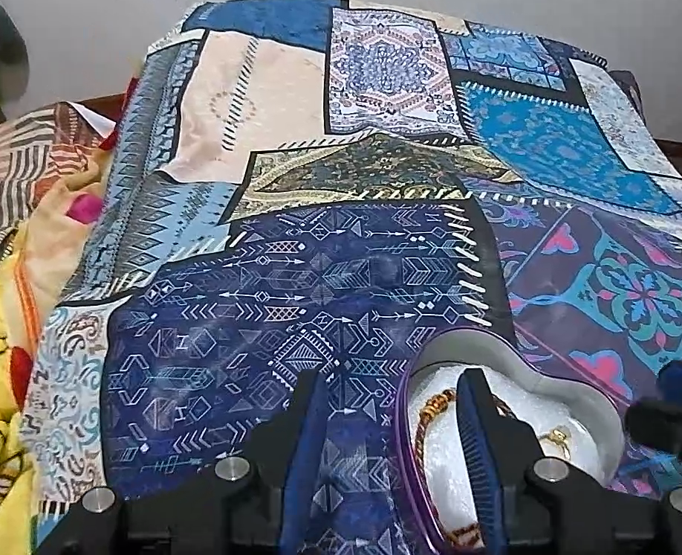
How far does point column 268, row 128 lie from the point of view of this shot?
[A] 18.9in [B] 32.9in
[A]
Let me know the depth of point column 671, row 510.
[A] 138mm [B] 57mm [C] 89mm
[B]
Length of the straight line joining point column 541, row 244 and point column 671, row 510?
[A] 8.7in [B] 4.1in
[A]
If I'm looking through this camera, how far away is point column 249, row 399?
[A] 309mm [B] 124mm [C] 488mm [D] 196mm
[D]
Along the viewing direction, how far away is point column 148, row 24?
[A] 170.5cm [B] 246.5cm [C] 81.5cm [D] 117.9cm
[D]
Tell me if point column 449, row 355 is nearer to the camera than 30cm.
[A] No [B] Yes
[B]
